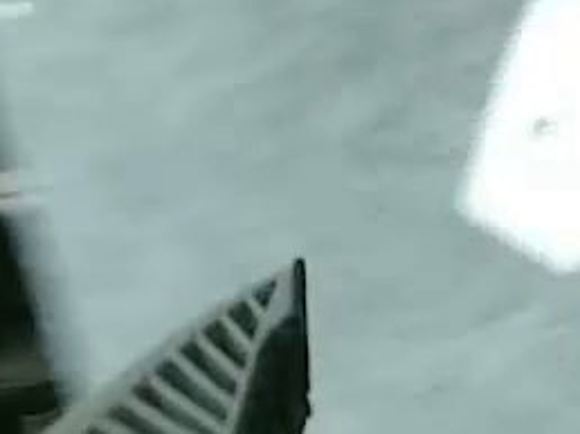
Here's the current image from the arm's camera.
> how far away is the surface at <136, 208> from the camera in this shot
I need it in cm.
36.2 centimetres
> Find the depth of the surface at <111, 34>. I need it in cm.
35.2 centimetres
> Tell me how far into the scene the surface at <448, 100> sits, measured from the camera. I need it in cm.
23.1 centimetres
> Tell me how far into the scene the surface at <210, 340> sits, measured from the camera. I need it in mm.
112 millimetres
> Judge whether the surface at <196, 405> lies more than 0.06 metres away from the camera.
yes
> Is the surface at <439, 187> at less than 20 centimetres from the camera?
no
